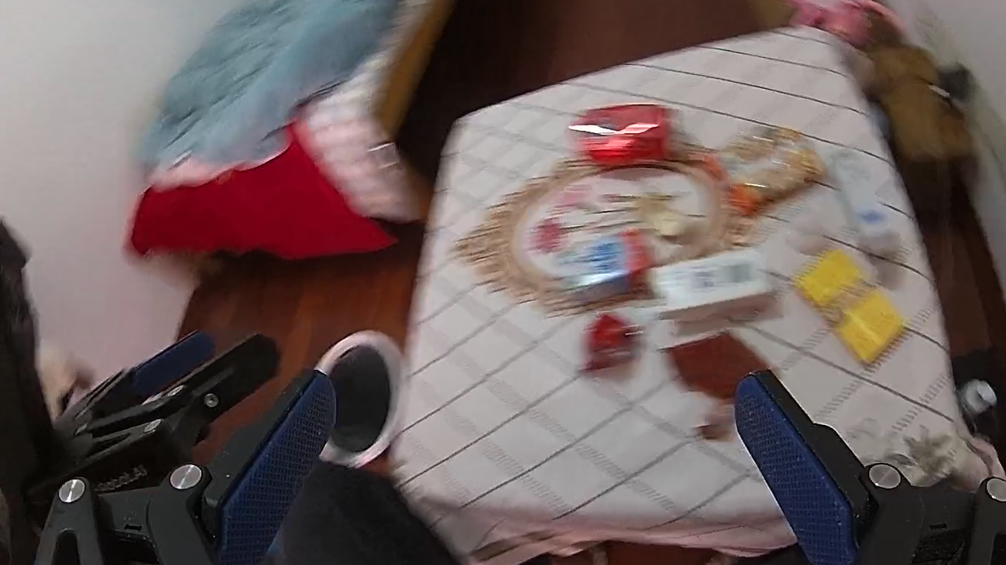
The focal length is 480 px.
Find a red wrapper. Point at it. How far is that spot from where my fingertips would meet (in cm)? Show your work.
Where the fingertips would meet: pixel (539, 370), depth ≈ 12.9 cm
Red wrapper: pixel (614, 135), depth ≈ 49.9 cm
Forward = object depth - fingertip depth = 49.9 - 12.9 = 37.0 cm
Right of the fingertips ≈ 8.2 cm
Down from the fingertips ≈ -14.6 cm
Distance = √(forward² + right² + down²) = √(37.0² + 8.2² + (-14.6)²) = 40.6 cm
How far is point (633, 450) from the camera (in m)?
0.38
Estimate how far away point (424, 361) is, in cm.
52.7
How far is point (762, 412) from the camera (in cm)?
9.7
